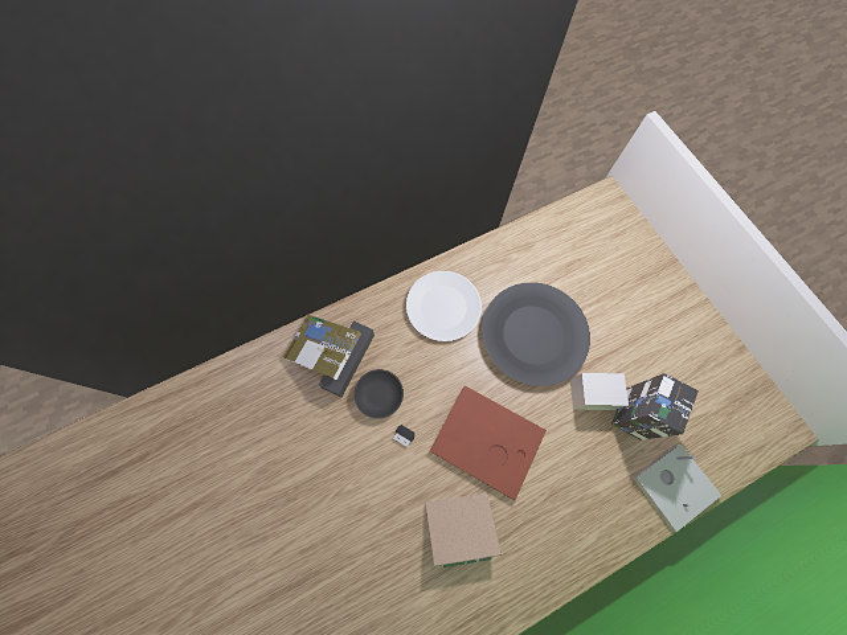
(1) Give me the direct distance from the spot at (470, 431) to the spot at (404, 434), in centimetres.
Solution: Roughly 12 centimetres
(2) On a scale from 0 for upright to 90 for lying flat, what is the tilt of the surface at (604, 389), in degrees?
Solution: Roughly 90 deg
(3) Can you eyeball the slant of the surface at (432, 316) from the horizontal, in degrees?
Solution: Roughly 1 deg
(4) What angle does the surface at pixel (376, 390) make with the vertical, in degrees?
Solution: Roughly 89 deg
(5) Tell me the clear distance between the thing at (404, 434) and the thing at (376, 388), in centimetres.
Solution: Roughly 3 centimetres
